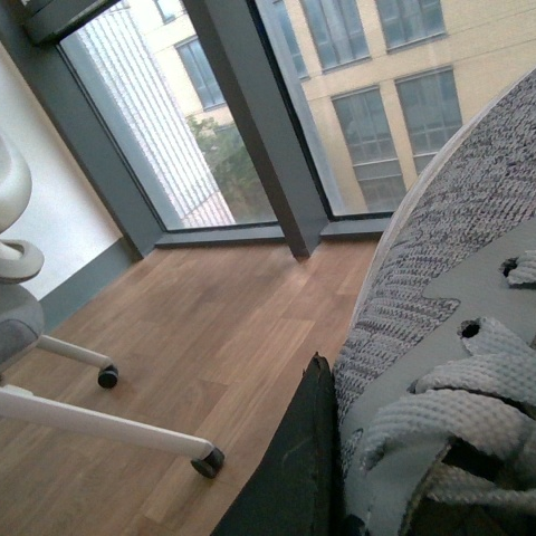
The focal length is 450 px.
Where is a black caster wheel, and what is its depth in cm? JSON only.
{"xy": [208, 468], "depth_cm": 81.0}
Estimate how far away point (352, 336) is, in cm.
9.0
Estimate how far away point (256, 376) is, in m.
1.012
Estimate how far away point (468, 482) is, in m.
0.060
